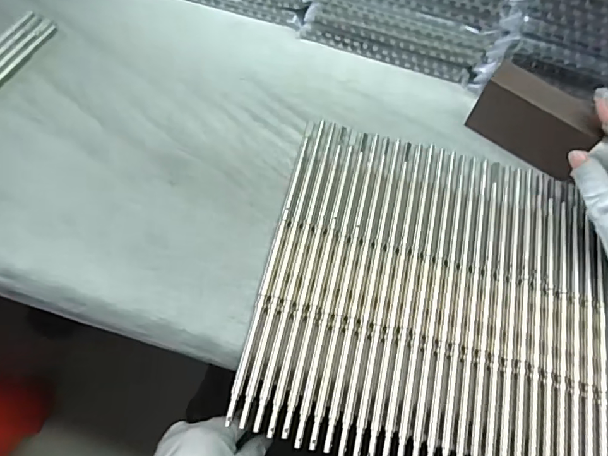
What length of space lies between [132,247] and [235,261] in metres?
0.083

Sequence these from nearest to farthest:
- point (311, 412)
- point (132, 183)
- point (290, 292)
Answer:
point (311, 412)
point (290, 292)
point (132, 183)

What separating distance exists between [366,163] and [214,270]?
16.0cm

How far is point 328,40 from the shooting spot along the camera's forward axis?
488mm

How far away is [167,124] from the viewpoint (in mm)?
444

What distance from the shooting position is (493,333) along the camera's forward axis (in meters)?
0.369

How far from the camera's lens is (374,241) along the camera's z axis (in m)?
0.396

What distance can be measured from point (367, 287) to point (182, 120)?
0.226 metres

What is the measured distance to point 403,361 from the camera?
1.172 feet

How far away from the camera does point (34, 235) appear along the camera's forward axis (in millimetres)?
382

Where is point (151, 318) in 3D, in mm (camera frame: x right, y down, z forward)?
(-114, 67, 368)

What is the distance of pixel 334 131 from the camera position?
444 mm

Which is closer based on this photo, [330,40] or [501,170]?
[501,170]

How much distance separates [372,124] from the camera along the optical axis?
1.476 feet

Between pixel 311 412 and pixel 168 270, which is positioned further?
pixel 168 270

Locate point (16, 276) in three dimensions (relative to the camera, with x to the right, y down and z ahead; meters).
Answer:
(-0.220, 0.037, 0.376)

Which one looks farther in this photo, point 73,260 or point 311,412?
point 73,260

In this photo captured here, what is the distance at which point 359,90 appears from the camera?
0.467 metres

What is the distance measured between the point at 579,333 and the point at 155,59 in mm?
440

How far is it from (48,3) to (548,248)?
0.529 meters

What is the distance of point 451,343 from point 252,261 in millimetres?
163

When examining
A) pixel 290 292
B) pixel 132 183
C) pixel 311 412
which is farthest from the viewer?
pixel 132 183

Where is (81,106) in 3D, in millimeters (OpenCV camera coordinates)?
(-198, -108, 439)
